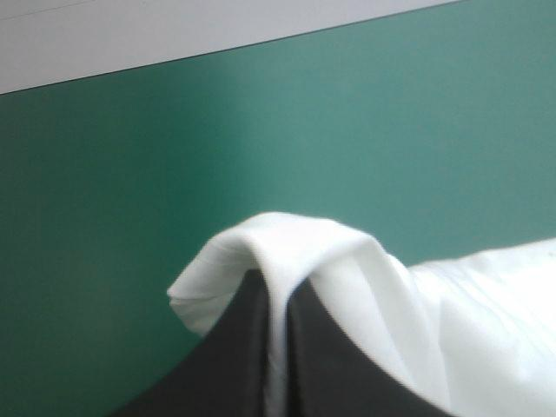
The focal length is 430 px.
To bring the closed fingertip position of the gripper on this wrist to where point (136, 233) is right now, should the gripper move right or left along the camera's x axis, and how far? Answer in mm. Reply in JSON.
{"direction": "left", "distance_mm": 98}

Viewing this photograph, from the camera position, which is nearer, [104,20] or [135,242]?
[135,242]

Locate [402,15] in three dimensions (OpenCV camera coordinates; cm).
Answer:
(12.1, -16.2, 40.8)

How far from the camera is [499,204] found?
28.6cm

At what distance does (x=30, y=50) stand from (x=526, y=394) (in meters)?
0.50

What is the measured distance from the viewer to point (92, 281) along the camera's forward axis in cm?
28.3

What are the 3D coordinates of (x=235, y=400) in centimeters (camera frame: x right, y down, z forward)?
(-0.5, 3.0, 6.1)

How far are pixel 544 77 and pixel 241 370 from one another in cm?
36.8

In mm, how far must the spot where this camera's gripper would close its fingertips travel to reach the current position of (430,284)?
162

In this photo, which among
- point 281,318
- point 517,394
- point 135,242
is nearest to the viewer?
point 281,318

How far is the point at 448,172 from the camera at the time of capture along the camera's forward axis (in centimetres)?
30.5

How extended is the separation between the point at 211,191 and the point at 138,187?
0.06 meters

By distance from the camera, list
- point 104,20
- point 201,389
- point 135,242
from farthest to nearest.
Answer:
1. point 104,20
2. point 135,242
3. point 201,389

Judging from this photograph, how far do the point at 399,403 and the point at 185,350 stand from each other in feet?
0.70

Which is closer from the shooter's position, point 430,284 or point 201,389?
point 201,389

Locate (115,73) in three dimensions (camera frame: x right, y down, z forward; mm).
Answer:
(-149, -107, 406)

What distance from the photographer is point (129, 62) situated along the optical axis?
16.23 inches

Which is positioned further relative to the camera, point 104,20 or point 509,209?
point 104,20

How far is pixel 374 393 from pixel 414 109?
0.31 meters

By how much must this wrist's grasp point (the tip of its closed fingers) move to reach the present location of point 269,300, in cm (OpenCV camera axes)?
(-0.3, -0.5, -2.1)

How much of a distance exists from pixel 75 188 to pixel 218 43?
0.19 meters

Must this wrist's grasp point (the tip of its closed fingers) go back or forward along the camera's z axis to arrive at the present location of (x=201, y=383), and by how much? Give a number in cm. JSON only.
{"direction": "back", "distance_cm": 5.3}

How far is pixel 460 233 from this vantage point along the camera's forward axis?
0.907ft

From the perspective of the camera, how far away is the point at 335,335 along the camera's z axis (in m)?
0.08

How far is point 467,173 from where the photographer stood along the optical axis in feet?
0.99

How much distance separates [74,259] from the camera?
29.5cm

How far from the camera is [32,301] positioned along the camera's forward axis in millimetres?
279
